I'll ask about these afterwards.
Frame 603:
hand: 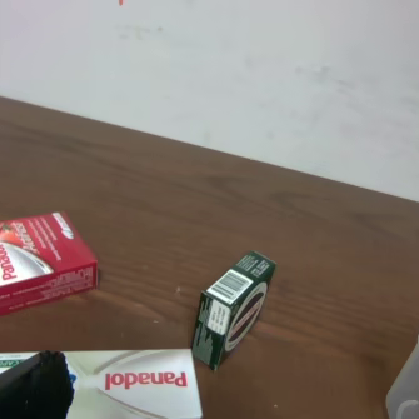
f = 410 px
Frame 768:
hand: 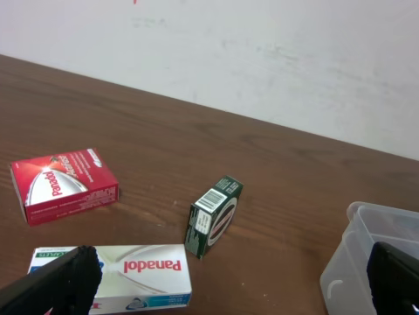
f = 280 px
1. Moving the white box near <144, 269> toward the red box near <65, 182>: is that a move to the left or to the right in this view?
left
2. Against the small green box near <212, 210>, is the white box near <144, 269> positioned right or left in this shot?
left
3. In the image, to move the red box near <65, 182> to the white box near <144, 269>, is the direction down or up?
down
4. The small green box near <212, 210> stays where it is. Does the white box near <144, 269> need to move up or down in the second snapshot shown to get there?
up
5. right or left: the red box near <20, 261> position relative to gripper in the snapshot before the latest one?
left
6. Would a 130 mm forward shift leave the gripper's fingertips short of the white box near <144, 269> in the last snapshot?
No
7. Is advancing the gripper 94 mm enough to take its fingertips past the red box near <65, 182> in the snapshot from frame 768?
No
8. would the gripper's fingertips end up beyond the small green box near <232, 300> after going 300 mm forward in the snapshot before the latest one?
Yes
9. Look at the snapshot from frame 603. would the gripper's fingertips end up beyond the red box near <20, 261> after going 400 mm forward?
Yes
